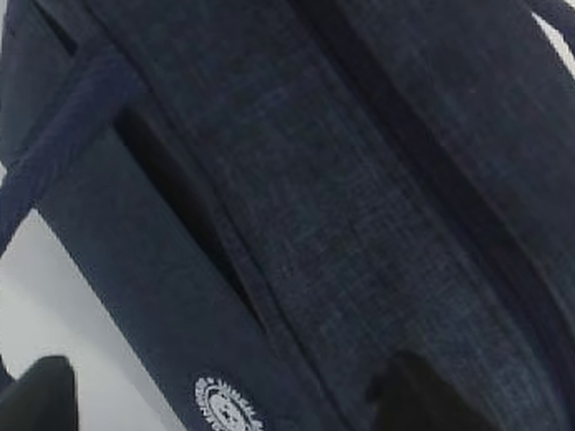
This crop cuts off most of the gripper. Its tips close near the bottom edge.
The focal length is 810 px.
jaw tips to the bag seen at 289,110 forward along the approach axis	0.08 m
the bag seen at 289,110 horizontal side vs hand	right
